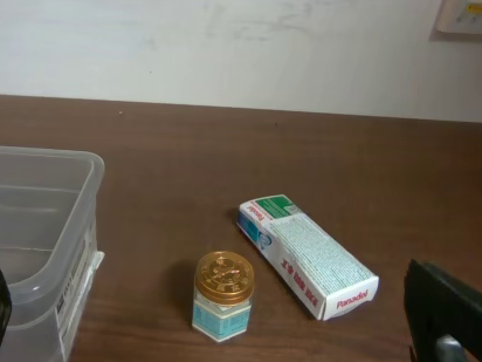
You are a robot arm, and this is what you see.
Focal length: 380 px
Q1. Is the small gold-lidded jar at <224, 275> on the left or right of the gripper as seen in the photo?
A1. right

Q2. how far forward along the tool axis is the small gold-lidded jar at <224, 275> relative to the finger tips
A2. about 122 mm

